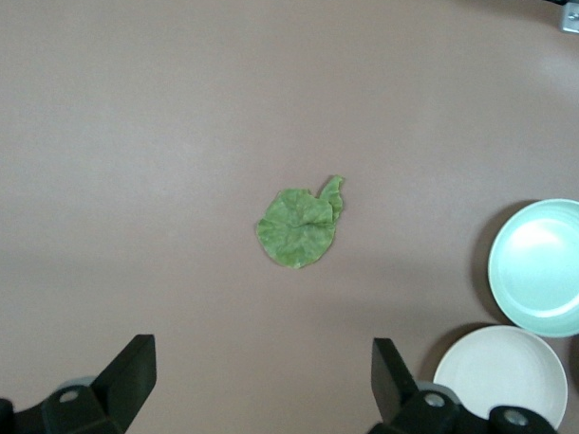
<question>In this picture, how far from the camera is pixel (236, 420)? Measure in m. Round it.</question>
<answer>about 0.54m</answer>
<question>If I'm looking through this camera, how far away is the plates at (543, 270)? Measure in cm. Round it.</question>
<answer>about 55cm</answer>
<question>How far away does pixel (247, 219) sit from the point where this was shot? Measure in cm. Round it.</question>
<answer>about 53cm</answer>
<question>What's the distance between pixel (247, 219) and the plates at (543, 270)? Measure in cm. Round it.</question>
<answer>about 45cm</answer>
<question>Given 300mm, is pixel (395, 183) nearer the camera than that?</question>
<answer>no</answer>
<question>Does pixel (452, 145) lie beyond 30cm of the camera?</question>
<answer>yes</answer>
